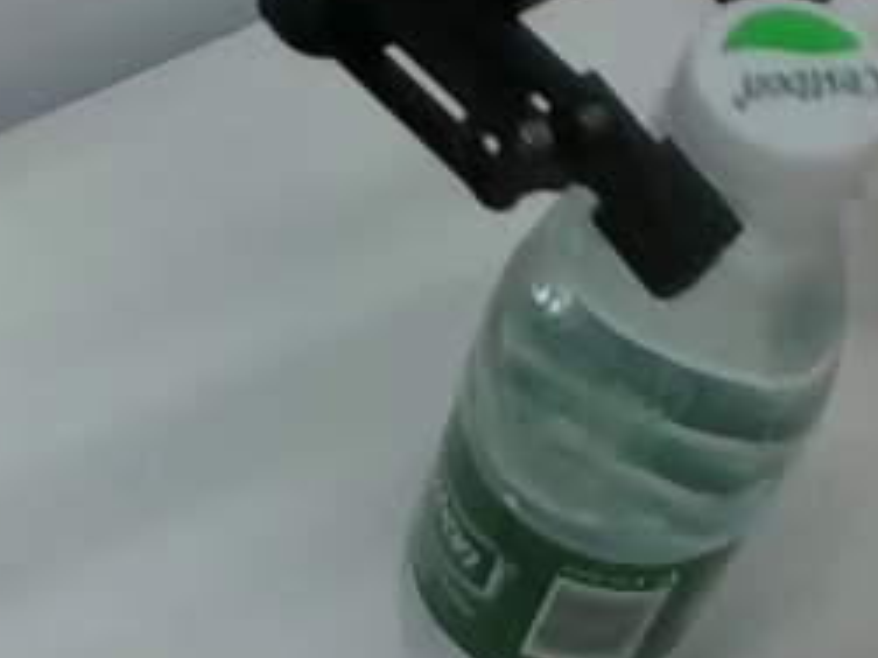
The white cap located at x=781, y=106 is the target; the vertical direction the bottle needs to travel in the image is up.
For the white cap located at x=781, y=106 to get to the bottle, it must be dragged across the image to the left.
